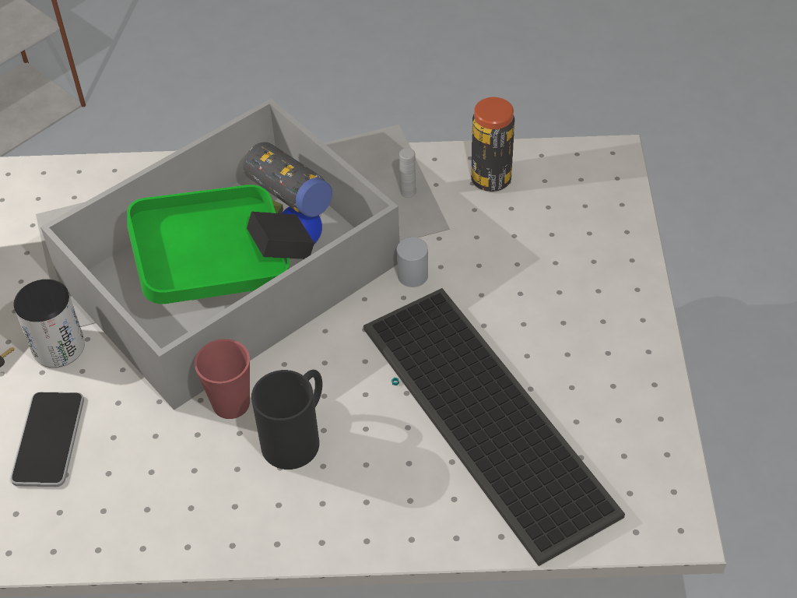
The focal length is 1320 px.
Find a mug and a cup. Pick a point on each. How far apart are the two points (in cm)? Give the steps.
Mug: pixel (293, 432), depth ≈ 165.7 cm
Cup: pixel (222, 367), depth ≈ 177.0 cm
Difference in the image plane ≈ 12.7 cm
Depth difference = 177.0 - 165.7 = 11.3 cm
Straight-line distance = √(difference in the image plane² + depth difference²) = √(12.7² + 11.3²) = 17.0 cm
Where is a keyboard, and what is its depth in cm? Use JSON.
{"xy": [494, 427], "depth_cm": 173.3}
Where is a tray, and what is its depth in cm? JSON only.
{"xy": [200, 244], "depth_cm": 184.6}
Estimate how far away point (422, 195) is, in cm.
202.6
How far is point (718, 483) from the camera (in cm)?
258.1
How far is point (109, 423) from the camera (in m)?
1.774
